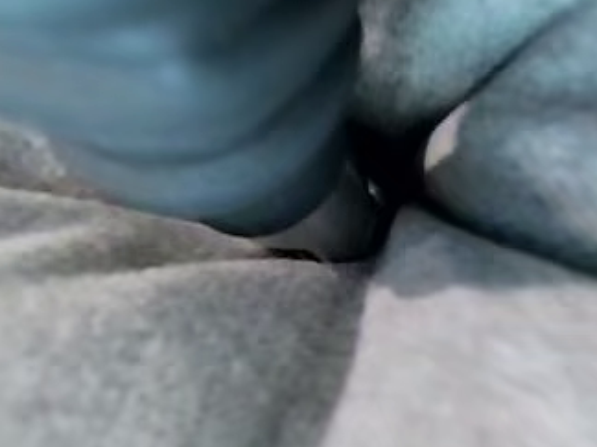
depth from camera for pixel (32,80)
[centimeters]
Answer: 5.7cm.
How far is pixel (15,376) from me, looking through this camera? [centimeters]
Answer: 7.8cm.
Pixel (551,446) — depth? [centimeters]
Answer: 6.1cm.
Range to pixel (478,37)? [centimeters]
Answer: 7.2cm.
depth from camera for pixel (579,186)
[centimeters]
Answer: 6.7cm.
